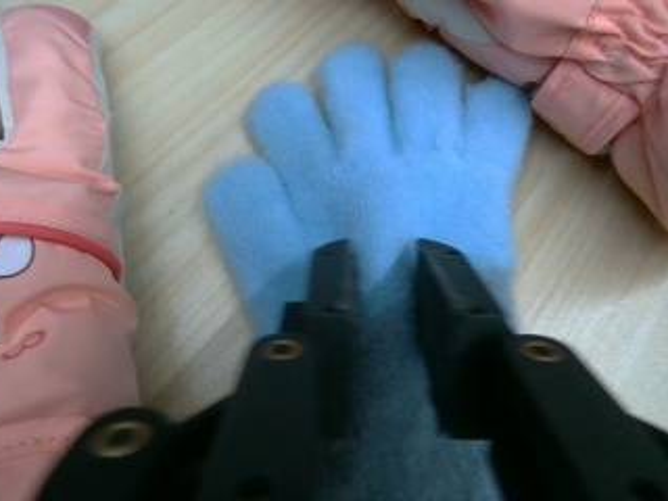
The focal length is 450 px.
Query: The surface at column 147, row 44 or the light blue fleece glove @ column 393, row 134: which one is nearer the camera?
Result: the light blue fleece glove @ column 393, row 134
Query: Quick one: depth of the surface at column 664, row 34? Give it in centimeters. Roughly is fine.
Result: 9 cm
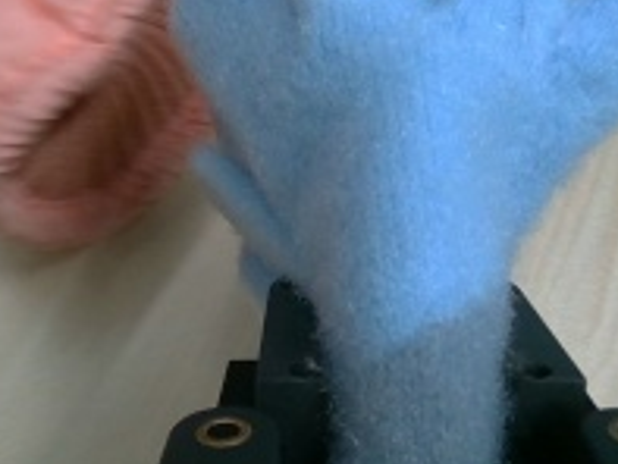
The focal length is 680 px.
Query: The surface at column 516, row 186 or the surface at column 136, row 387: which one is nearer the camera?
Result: the surface at column 516, row 186
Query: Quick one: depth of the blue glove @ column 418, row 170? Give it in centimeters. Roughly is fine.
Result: 8 cm
